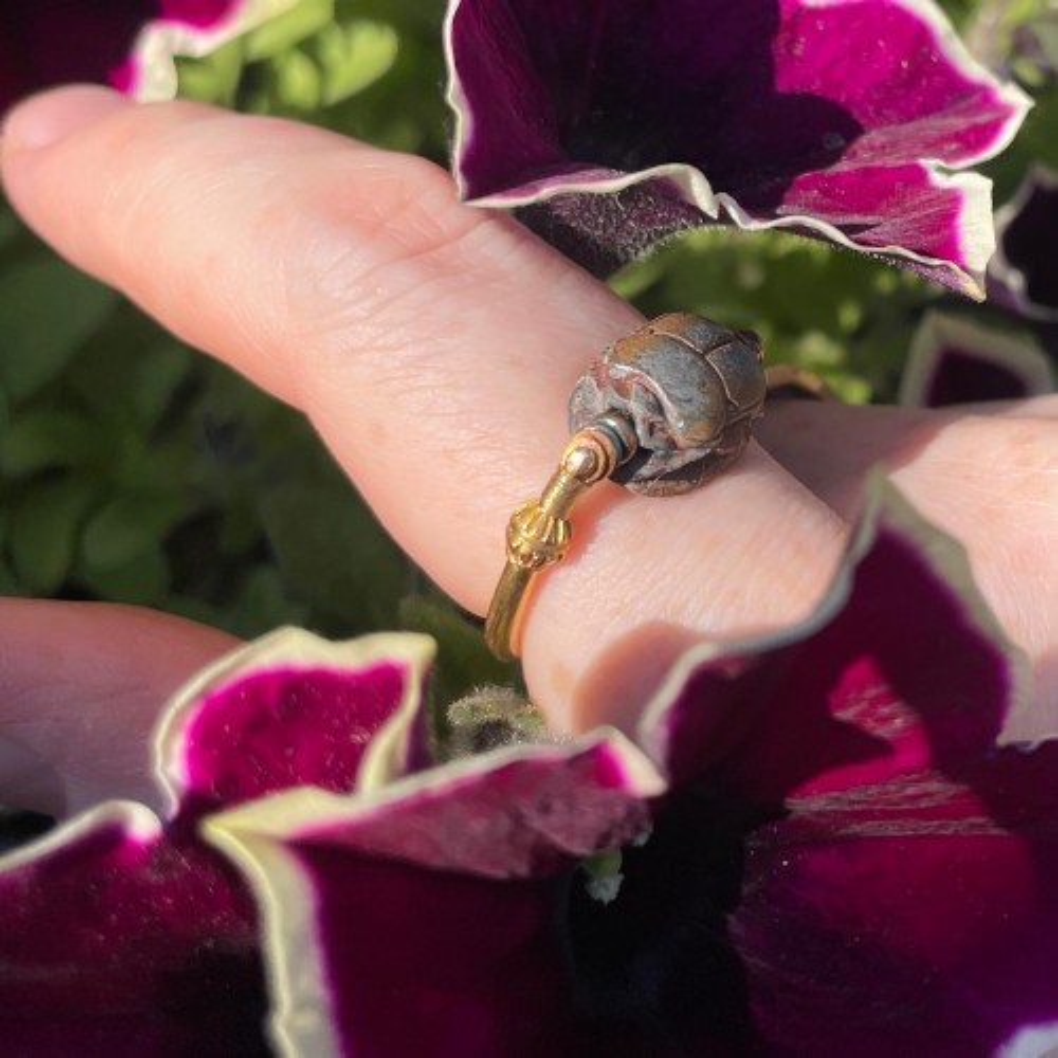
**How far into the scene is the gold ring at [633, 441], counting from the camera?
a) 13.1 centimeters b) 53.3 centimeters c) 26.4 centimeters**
a

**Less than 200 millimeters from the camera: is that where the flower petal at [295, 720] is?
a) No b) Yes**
b

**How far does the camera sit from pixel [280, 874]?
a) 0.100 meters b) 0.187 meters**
a

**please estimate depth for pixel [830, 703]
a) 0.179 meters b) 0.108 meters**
b

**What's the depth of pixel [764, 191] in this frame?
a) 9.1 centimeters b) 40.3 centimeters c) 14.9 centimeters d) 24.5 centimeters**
c

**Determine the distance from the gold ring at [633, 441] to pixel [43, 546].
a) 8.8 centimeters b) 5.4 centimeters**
b

